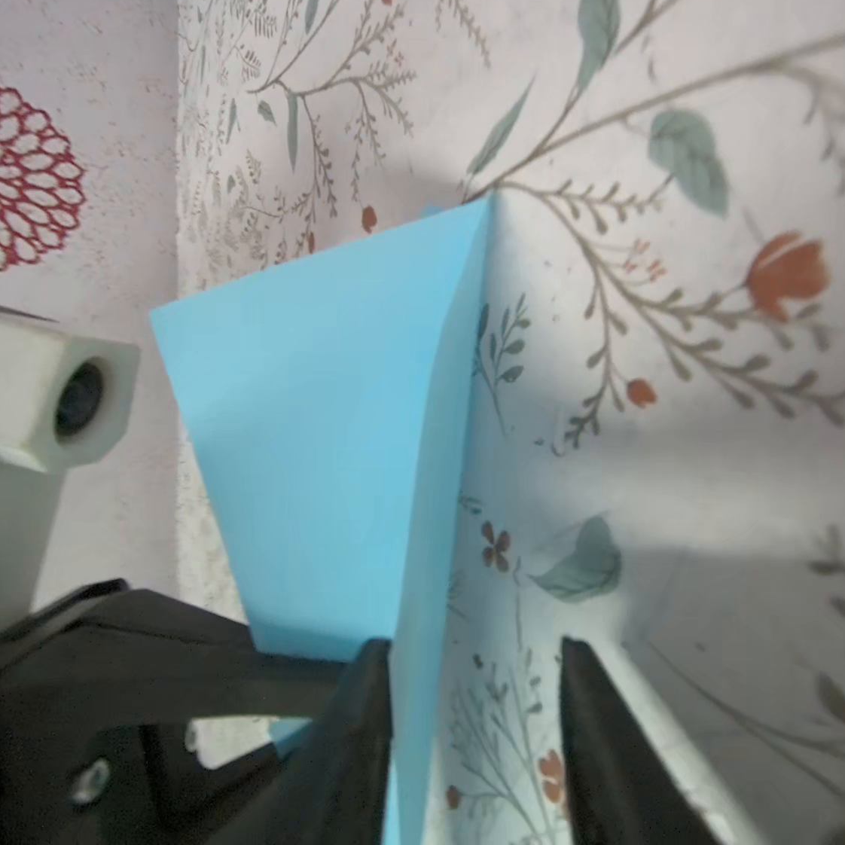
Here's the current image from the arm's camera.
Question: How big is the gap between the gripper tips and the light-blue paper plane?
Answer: It measures 2.1 inches.

